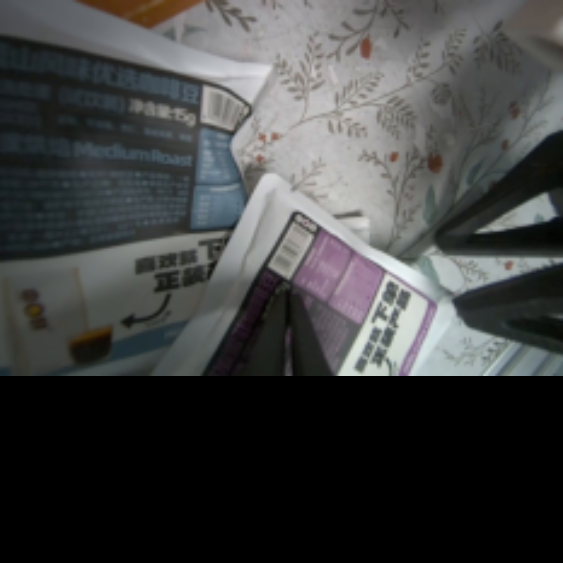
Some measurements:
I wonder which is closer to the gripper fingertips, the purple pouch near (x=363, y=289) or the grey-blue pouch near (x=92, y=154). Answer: the purple pouch
